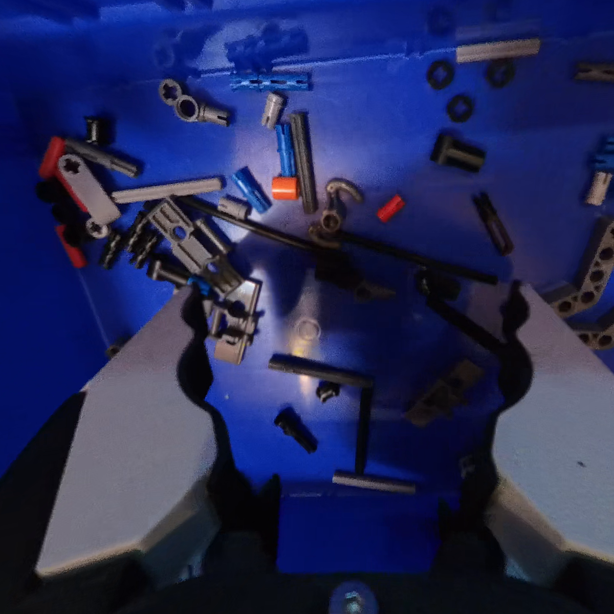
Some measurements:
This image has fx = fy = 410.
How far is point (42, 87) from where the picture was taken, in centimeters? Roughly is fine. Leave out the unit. 14
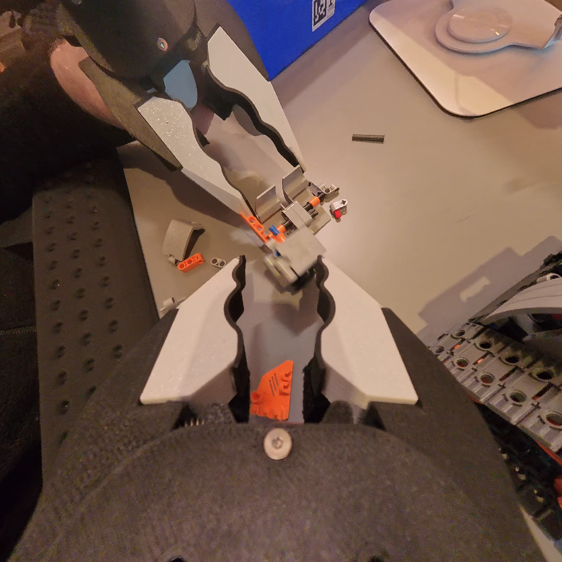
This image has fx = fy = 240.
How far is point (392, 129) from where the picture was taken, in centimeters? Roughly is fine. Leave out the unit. 24
